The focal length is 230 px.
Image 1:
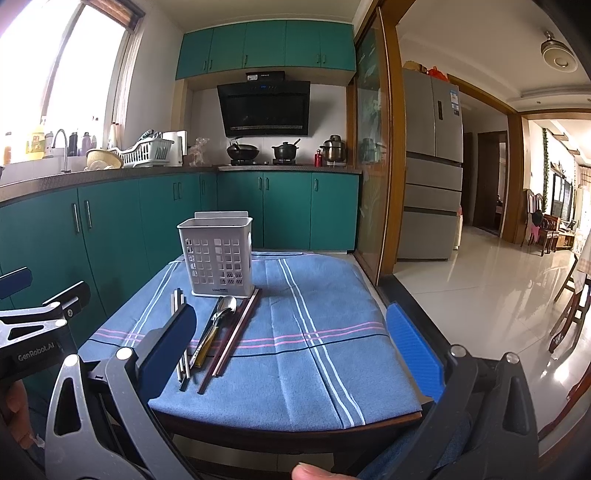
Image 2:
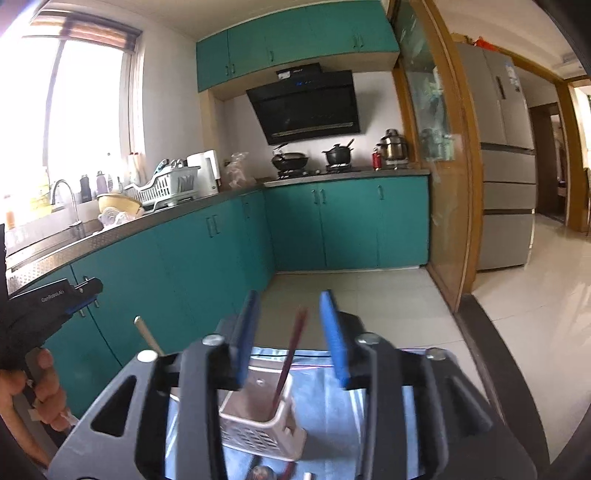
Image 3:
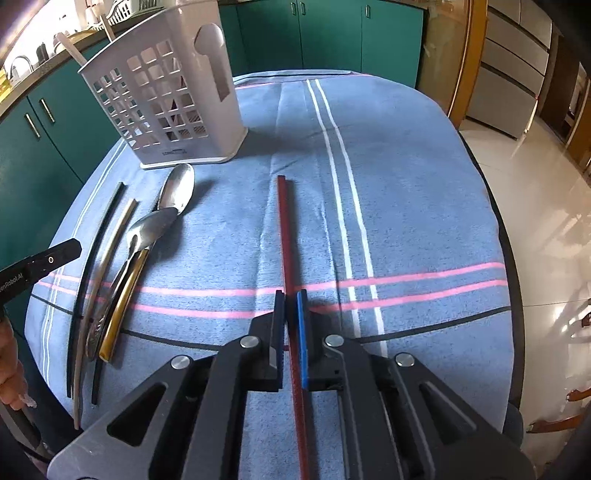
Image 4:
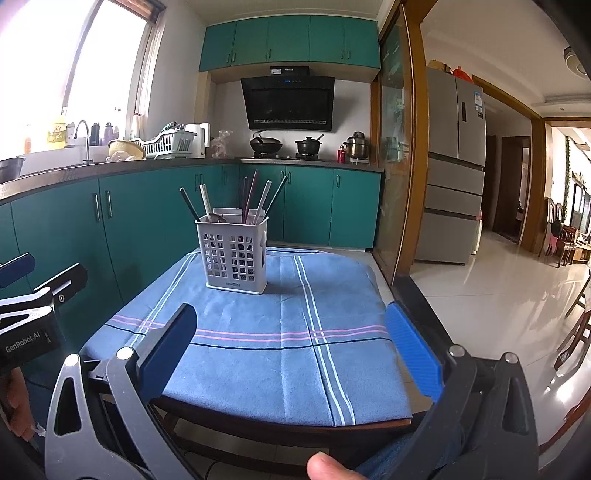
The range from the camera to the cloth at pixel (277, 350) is 33 cm.
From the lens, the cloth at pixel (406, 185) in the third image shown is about 17 cm away.
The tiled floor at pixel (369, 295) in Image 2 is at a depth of 145 cm.
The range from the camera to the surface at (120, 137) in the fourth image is 109 cm.
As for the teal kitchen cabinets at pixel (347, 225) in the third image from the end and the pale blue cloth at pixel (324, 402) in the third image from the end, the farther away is the teal kitchen cabinets.
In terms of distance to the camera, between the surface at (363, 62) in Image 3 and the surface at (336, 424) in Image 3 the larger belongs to the surface at (363, 62) in Image 3.
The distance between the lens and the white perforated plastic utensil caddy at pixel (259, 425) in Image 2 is 16 cm.
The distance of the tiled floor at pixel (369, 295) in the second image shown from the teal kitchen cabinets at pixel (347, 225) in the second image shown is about 56 cm.
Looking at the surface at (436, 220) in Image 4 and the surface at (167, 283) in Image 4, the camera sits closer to the surface at (167, 283) in Image 4.
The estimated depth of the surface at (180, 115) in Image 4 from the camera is 167 cm.
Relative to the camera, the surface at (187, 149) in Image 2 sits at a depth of 162 cm.
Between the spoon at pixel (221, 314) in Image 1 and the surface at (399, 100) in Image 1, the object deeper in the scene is the surface at (399, 100) in Image 1.
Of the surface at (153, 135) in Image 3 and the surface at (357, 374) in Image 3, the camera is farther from the surface at (153, 135) in Image 3.
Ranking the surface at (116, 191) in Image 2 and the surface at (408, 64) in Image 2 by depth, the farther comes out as the surface at (408, 64) in Image 2.
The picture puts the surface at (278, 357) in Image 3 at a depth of 7 cm.
